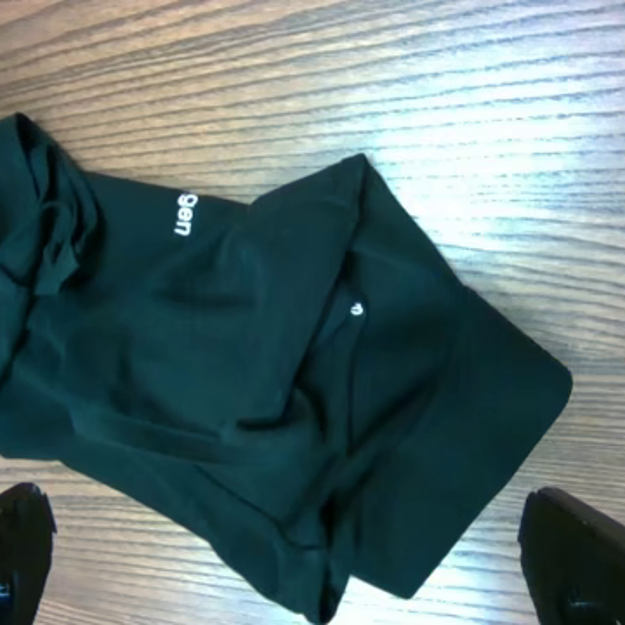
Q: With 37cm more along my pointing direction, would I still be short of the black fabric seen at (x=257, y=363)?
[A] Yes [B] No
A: B
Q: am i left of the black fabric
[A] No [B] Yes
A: A
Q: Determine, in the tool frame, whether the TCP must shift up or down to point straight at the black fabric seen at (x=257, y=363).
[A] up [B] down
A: B
